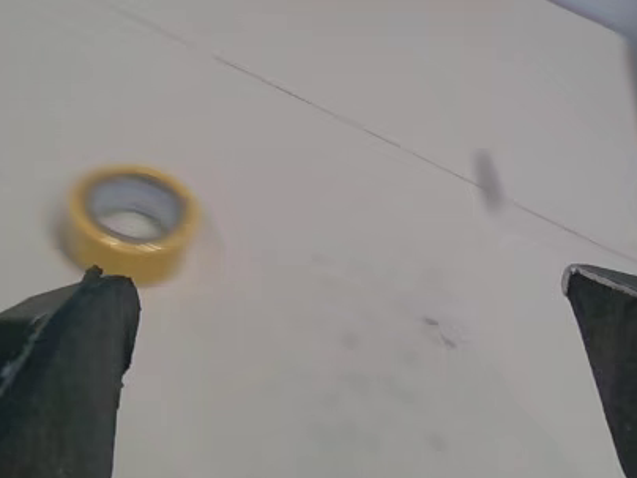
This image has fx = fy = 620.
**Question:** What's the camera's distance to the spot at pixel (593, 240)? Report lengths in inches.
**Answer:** 13.4in

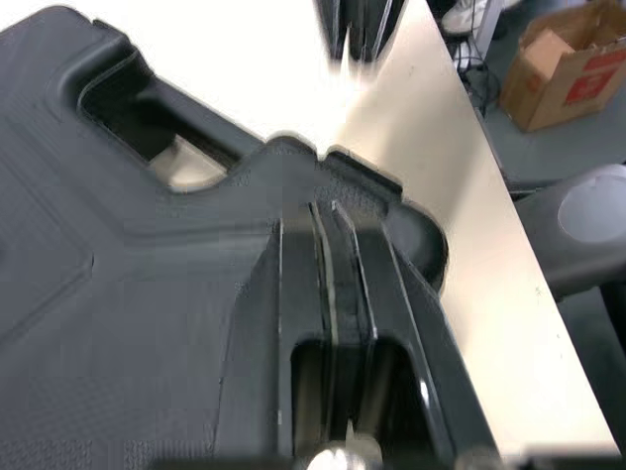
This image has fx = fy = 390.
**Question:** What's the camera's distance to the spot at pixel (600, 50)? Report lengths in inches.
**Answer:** 34.9in

